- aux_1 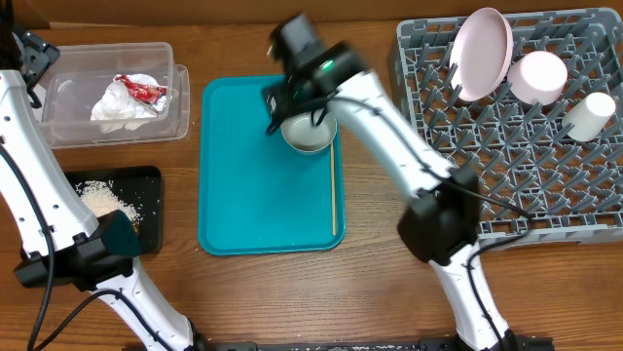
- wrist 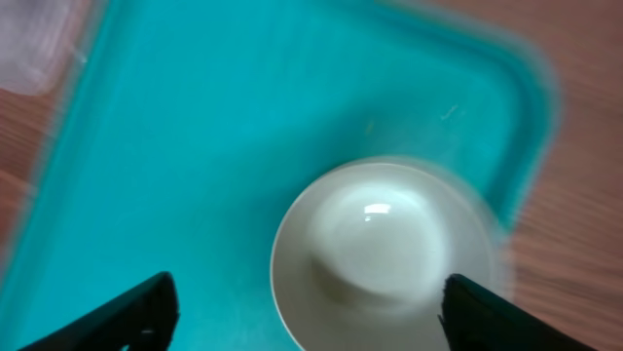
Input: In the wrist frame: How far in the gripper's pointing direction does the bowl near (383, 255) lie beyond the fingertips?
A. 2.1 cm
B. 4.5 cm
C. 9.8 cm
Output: C
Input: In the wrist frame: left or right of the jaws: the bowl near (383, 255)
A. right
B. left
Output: A
